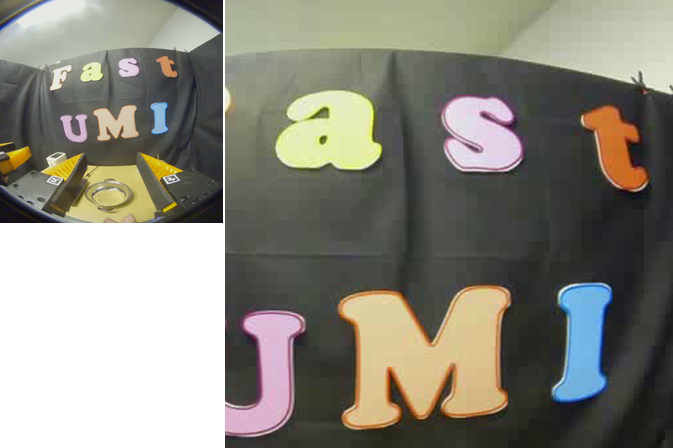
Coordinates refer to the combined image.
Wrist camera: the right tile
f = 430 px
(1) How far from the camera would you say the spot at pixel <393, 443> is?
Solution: 69.1 centimeters
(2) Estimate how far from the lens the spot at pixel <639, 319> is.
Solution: 85.5 centimeters
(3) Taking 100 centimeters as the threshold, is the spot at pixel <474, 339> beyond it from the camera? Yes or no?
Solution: No
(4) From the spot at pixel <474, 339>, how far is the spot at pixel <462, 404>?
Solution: 14.5 centimeters
